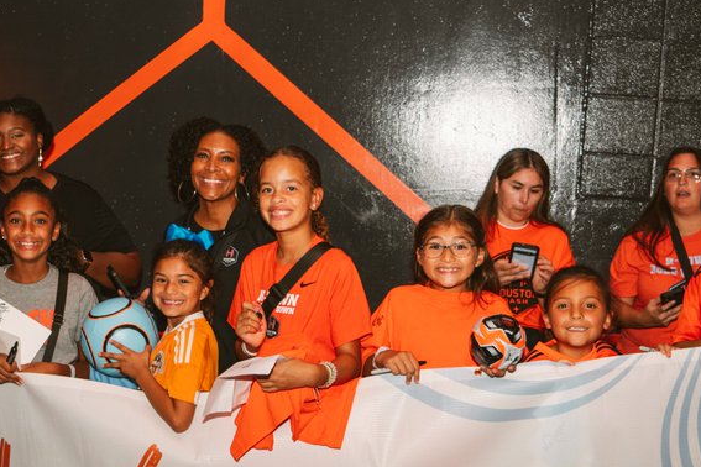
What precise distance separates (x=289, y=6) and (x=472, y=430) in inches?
119

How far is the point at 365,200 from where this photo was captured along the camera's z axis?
18.9ft

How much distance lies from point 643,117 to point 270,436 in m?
3.03

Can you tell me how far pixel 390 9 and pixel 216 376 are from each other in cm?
272

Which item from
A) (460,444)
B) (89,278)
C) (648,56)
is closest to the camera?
(460,444)

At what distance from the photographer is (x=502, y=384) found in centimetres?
336

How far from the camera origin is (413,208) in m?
5.75

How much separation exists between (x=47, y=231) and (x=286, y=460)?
1345 millimetres

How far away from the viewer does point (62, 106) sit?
5898 mm

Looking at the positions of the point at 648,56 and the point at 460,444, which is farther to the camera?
the point at 648,56

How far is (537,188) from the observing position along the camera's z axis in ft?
14.7

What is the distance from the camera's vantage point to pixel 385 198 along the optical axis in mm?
5758

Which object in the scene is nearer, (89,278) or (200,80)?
(89,278)

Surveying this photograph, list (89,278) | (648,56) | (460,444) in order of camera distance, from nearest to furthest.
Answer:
(460,444) < (89,278) < (648,56)

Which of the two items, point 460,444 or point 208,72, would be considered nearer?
point 460,444

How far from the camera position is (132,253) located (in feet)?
15.5

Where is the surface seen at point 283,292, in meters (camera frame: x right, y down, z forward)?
(-0.22, 0.20, 3.66)

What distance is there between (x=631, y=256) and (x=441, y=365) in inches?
56.4

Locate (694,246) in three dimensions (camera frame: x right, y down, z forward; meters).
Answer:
(1.41, 0.06, 4.63)

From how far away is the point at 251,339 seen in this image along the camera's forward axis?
3586 millimetres

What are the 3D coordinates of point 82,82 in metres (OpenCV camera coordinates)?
(-1.44, -0.81, 5.87)

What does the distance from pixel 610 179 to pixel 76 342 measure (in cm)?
290

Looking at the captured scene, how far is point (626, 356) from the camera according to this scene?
339 cm
